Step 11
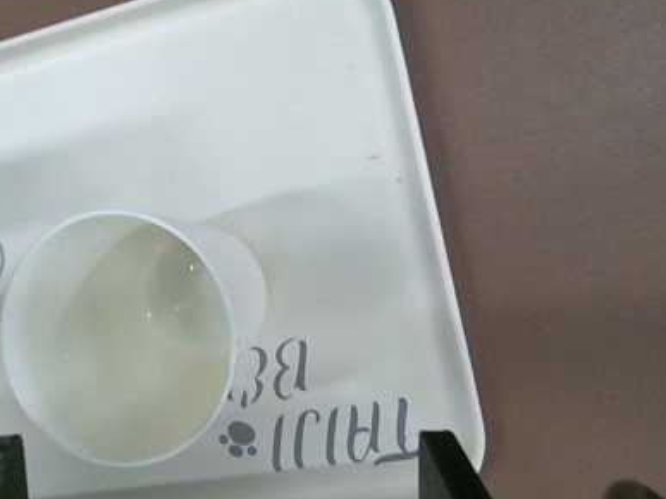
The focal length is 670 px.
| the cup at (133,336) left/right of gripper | left |
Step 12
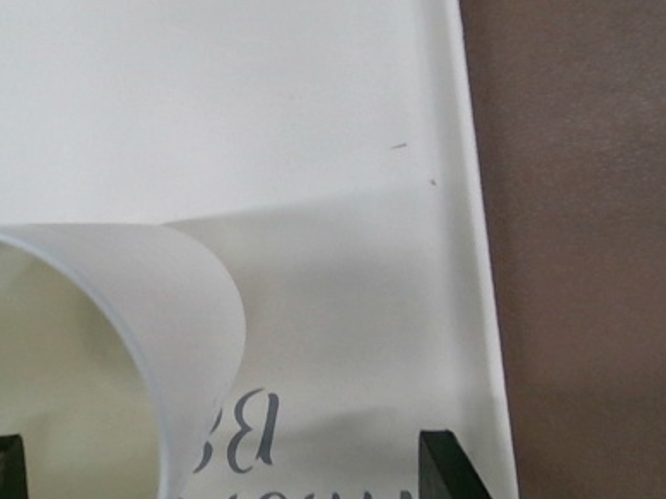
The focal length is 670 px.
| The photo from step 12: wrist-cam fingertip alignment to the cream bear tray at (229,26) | right: 1 mm, up: 106 mm |
